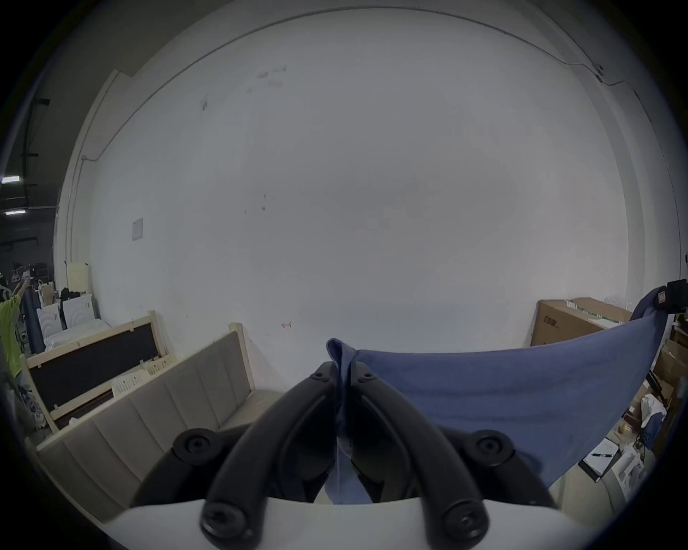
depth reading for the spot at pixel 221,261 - 36.3 inches
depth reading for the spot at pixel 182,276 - 38.7 inches
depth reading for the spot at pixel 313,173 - 31.6 inches
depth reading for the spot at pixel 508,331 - 29.6 inches
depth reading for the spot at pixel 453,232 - 29.5 inches
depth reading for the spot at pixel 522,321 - 28.8 inches
